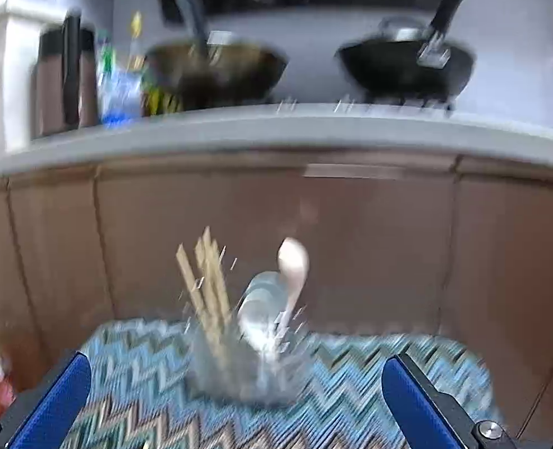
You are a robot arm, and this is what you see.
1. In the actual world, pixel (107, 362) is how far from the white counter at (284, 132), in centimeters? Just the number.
41.8
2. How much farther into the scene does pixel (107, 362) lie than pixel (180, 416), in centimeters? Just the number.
8.9
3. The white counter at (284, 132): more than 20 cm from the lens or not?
Yes
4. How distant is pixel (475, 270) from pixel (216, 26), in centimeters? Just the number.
99.0
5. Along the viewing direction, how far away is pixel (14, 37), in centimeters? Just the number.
50.9
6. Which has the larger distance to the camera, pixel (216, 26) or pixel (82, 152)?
pixel (216, 26)
